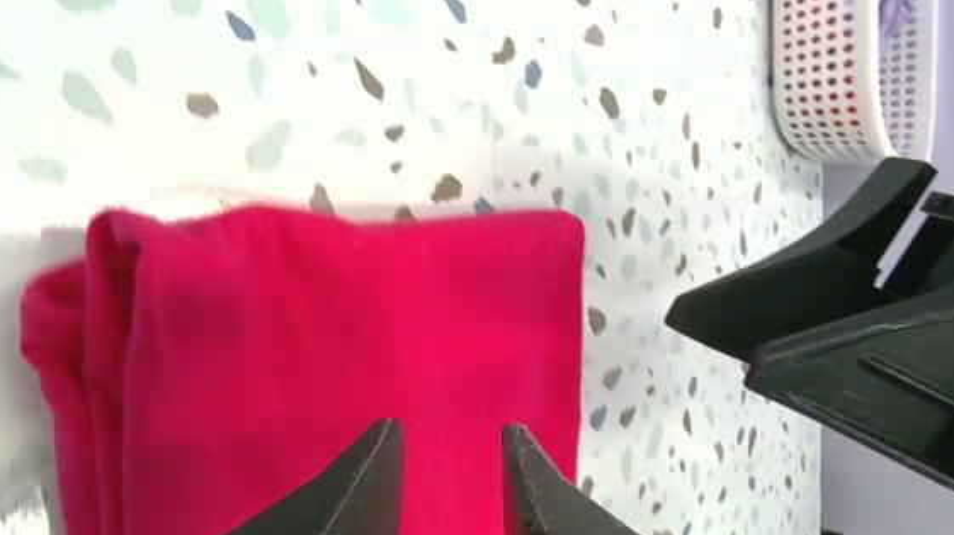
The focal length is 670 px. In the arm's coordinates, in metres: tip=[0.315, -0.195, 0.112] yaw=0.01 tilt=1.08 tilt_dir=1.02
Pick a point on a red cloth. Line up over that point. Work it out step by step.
Red cloth: pixel (216, 352)
Going straight down, the gripper lands at: (271, 405)
Offset right in the image ≈ -0.018 m
Offset up in the image ≈ 0.017 m
Image right, in the arm's axes = (cos(yaw), sin(yaw)) = (cos(0.01), sin(0.01)) = (1.000, 0.010)
Image up, in the arm's axes = (-sin(yaw), cos(yaw)) = (-0.010, 1.000)
Move = offset right × image right + offset up × image up = -0.018 × (1.000, 0.010) + 0.017 × (-0.010, 1.000) = (-0.018, 0.017) m
Target = tip + move = (0.315, -0.195) + (-0.018, 0.017) = (0.297, -0.178) m
Length of the move = √((-0.018)² + 0.017²) = 0.025 m
Lined up already (within 0.02 m)? 0.025 ≥ 0.02, so no
